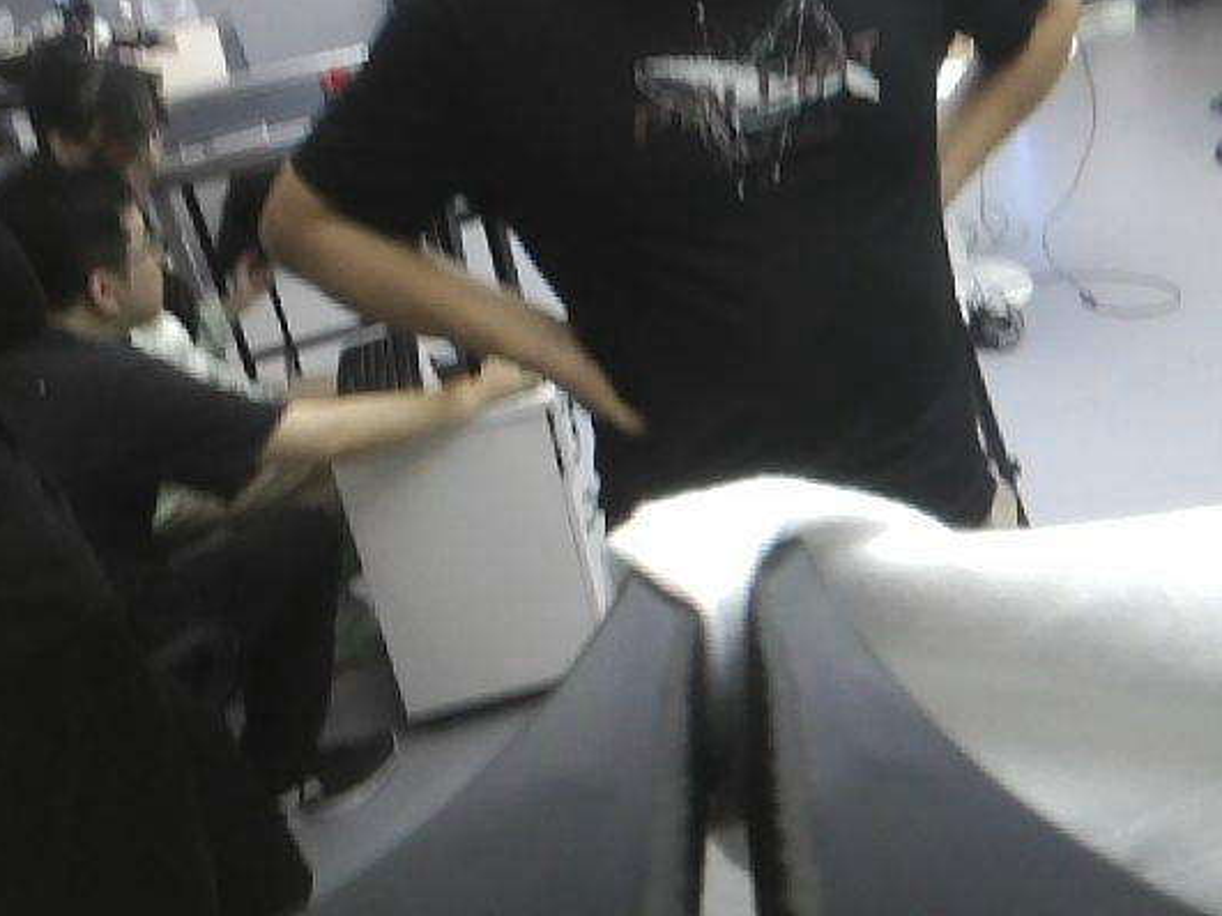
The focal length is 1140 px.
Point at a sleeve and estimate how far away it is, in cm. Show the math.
Location: (385, 155)
Edge pixels: (348, 212), (461, 50)
Apparent span = sqrt((461 - 348)**2 + (212 - 50)**2) = 198 px
Real span ~ 15.4 cm
Distance = focal length * real span / apparent span = 1140 * 15.4 / 198 = 88.7 cm
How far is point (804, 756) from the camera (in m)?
0.075
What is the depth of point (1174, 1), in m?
5.805
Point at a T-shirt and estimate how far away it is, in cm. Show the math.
Location: (686, 100)
Edge pixels: (321, 124), (937, 200)
Apparent span = sqrt((937 - 321)**2 + (200 - 124)**2) = 621 px
Real span ~ 49.7 cm
Distance = focal length * real span / apparent span = 1140 * 49.7 / 621 = 91.2 cm
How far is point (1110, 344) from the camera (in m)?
3.124
